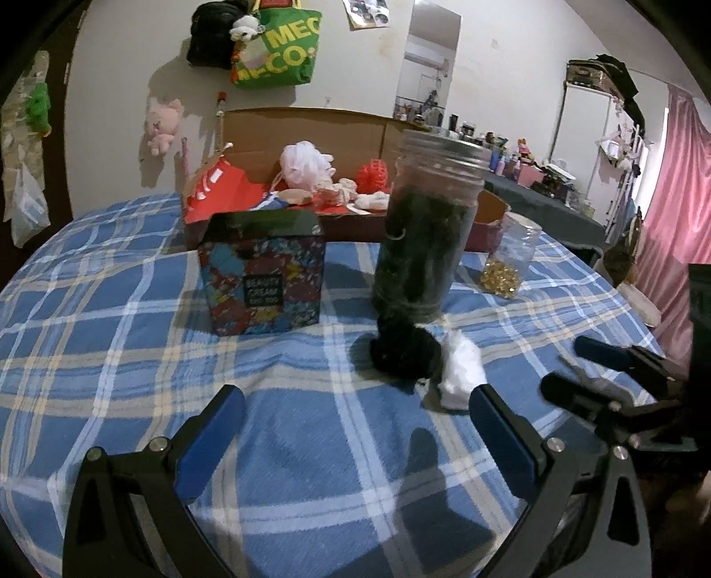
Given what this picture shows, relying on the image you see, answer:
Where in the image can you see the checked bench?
(111,338)

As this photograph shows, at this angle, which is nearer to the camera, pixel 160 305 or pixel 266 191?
pixel 160 305

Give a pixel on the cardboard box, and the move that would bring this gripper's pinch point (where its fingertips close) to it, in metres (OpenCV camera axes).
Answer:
(311, 134), offset (-0.075, -0.330, 0.259)

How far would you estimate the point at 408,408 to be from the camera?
137mm

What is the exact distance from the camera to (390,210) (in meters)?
0.165

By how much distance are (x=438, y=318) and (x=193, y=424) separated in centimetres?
17.4

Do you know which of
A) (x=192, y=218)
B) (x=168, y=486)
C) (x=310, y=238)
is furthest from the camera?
(x=192, y=218)

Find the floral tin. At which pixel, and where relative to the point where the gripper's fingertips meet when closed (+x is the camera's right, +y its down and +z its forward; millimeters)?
(262, 278), offset (-50, -51, 10)

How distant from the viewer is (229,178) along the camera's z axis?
1.108 ft

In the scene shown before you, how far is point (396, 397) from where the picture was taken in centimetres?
14.2

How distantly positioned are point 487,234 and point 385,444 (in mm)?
279

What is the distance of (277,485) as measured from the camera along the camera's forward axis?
9.5 cm

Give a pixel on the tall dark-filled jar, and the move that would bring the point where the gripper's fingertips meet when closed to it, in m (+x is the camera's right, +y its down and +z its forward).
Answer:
(427,231), offset (0.042, -0.080, 0.022)

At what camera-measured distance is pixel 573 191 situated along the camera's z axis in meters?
1.095

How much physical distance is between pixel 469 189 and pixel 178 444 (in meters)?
0.178

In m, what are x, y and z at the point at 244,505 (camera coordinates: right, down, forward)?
(-0.047, 0.082, 0.085)

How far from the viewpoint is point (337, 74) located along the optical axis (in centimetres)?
89.9

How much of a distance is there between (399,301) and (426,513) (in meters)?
0.133

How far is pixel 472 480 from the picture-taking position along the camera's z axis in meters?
0.105

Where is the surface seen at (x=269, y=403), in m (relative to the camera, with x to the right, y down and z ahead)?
(-0.043, 0.047, 0.125)

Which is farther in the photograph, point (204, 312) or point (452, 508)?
point (204, 312)
